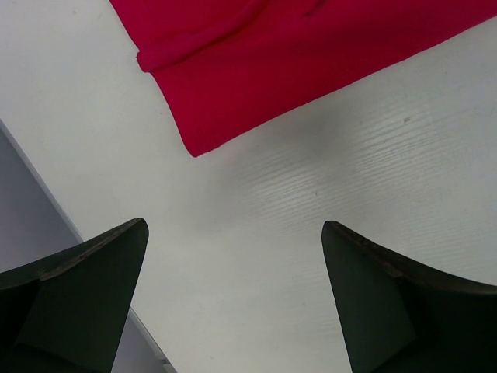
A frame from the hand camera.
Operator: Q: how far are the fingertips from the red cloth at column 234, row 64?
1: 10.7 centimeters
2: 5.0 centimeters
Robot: 1: 10.7 centimeters
